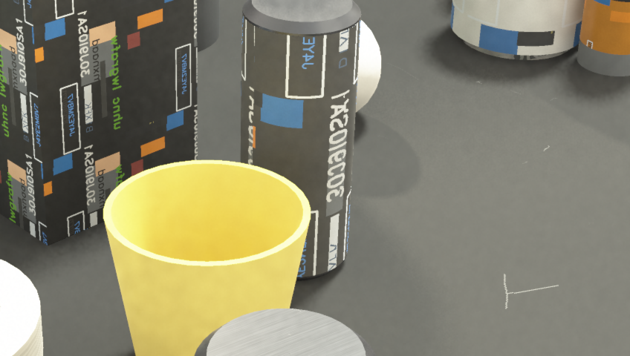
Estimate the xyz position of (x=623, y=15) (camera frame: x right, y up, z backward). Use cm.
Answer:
(19.1, 10.1, -86.5)

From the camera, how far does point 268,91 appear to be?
0.62m

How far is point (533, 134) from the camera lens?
81.1 centimetres

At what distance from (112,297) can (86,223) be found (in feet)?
0.20

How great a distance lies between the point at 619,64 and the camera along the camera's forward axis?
88.1 cm

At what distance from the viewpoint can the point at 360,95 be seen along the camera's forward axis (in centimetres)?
78.6

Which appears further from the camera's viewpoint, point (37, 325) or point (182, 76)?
point (182, 76)

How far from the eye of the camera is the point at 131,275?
551mm

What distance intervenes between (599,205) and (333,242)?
165 mm

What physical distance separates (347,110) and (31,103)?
0.486 feet

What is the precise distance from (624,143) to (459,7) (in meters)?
0.16

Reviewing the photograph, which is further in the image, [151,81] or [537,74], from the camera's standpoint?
[537,74]

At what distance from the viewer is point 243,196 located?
0.60 m

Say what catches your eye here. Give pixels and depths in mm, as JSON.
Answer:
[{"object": "can", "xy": [304, 110], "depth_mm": 618}]

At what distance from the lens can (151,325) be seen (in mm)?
561

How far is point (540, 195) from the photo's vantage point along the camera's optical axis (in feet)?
2.46

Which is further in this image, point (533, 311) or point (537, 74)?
point (537, 74)

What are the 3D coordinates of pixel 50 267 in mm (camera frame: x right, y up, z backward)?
(-127, -43, -670)
